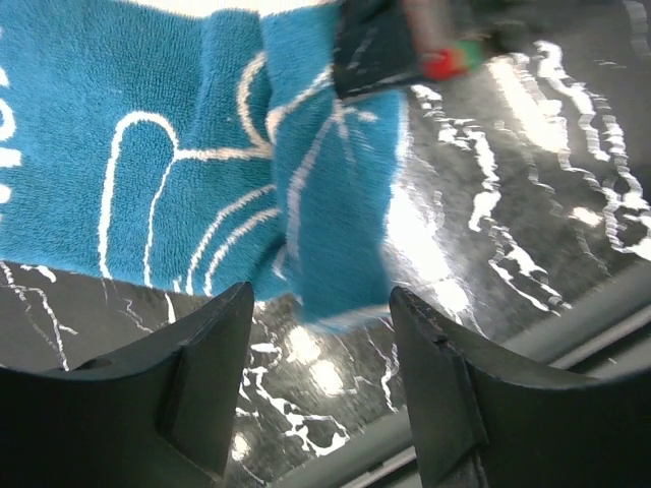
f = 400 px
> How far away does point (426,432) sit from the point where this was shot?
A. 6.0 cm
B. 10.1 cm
B
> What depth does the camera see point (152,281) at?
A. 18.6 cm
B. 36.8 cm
A
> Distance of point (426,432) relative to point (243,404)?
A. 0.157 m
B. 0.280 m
A
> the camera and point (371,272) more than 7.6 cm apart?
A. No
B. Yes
B
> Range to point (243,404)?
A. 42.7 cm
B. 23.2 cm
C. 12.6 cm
B
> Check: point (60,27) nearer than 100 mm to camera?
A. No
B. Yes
A
